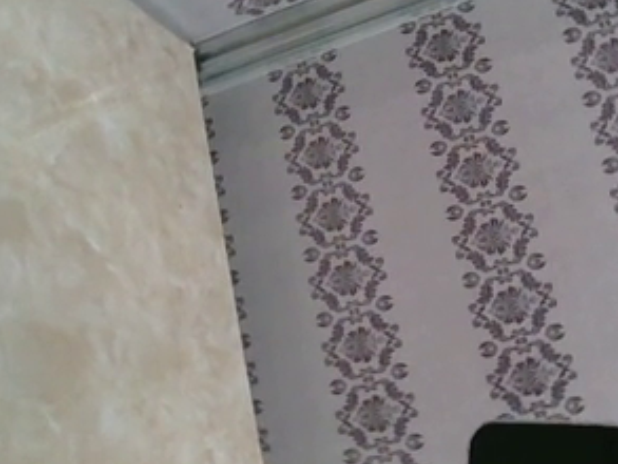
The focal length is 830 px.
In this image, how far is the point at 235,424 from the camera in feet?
1.989

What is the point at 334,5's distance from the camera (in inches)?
29.94

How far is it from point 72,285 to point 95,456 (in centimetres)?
9.6

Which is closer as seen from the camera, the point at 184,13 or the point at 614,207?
the point at 614,207

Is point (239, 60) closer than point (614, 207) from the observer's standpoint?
No

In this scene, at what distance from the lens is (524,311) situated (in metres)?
0.661

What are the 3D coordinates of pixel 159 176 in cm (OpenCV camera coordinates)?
(-10.8, -4.0, 61.4)

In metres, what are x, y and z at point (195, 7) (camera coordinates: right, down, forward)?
(-0.098, -0.195, 0.740)

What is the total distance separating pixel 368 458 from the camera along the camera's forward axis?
26.81 inches

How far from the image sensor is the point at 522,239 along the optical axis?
67.4 cm

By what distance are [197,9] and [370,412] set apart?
0.380 meters

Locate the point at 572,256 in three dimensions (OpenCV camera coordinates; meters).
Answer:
(0.212, 0.020, 0.656)

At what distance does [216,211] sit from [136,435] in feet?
0.793

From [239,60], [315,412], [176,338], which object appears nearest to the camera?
[176,338]

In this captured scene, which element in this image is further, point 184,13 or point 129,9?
point 184,13

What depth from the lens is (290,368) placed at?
72.6cm

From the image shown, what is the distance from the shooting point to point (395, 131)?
29.11 inches

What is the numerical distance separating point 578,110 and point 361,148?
0.628 ft

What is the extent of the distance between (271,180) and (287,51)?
12.2cm

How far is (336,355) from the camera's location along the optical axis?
0.713 metres

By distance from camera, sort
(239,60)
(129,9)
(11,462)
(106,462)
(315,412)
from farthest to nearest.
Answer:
(239,60), (315,412), (129,9), (106,462), (11,462)

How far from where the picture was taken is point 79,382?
455 mm

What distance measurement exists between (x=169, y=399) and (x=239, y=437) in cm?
9.2
